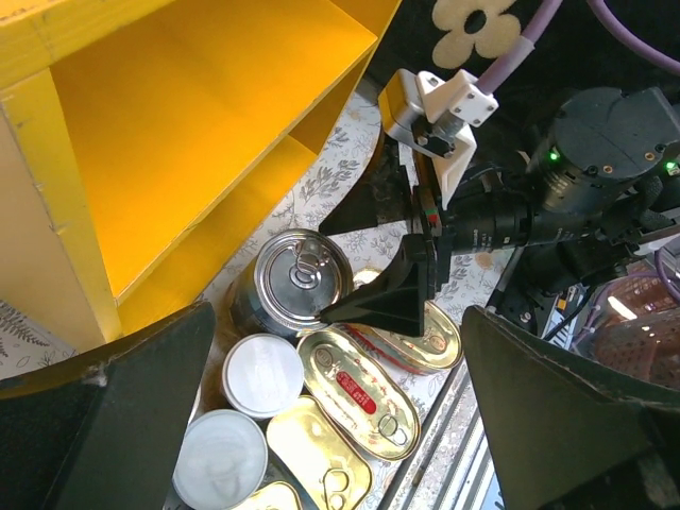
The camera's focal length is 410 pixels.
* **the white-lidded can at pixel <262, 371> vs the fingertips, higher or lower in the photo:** Lower.
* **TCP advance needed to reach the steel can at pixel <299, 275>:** 5 inches.
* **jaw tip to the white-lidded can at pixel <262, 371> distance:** 8 inches.
